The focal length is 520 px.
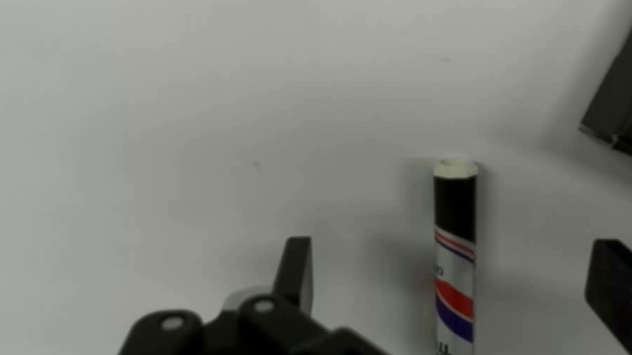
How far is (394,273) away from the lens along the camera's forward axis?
20.5cm

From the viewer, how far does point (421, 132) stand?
0.624ft

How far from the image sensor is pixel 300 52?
0.190 m

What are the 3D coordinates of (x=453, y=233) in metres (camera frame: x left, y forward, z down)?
(-0.051, 0.188, 0.021)

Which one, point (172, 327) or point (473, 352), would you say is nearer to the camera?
point (172, 327)

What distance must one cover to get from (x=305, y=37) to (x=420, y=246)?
0.091 meters

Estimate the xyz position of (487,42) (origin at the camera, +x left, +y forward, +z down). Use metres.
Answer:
(-0.060, 0.180, -0.048)

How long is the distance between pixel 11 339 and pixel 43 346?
0.048ft

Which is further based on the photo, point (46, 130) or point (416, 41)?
point (46, 130)

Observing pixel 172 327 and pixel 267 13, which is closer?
pixel 172 327

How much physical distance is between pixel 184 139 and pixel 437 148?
3.82 inches

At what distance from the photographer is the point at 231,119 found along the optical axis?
0.200 m

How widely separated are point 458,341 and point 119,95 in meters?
0.161

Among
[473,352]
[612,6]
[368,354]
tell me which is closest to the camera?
[368,354]

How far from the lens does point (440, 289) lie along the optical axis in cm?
19.5

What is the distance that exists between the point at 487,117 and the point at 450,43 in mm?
30

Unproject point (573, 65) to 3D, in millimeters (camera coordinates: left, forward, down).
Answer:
(-91, 177, -40)

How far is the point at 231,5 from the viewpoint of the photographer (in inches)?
7.46

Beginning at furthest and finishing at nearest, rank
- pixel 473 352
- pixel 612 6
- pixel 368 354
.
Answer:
pixel 473 352
pixel 612 6
pixel 368 354

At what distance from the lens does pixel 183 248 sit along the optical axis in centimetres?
21.6

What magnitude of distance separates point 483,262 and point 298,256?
92 millimetres

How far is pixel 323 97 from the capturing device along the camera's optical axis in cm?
19.2

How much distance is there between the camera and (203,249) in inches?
8.44
